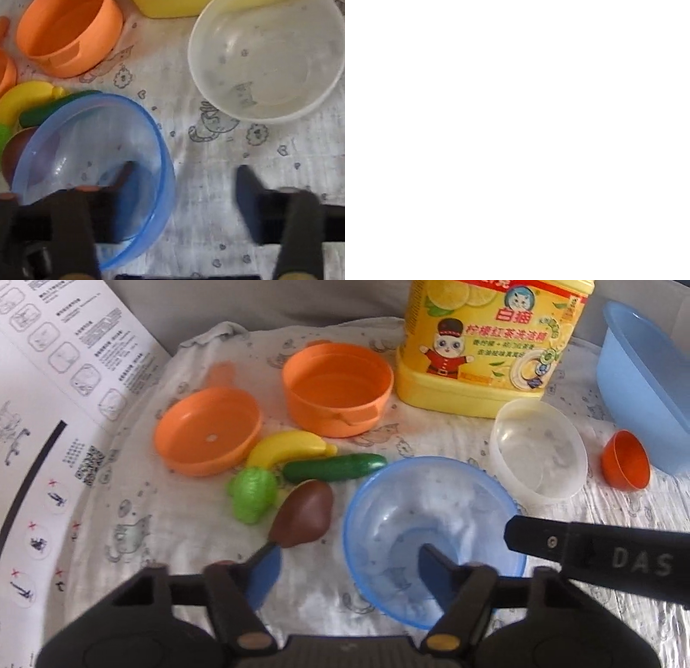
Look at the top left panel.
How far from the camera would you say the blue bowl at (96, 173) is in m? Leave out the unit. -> 0.251
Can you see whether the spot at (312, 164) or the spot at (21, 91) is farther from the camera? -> spot at (21, 91)
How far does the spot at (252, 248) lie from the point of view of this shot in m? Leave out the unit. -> 0.196
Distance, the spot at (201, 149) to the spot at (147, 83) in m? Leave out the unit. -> 0.066
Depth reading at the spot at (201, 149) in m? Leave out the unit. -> 0.231
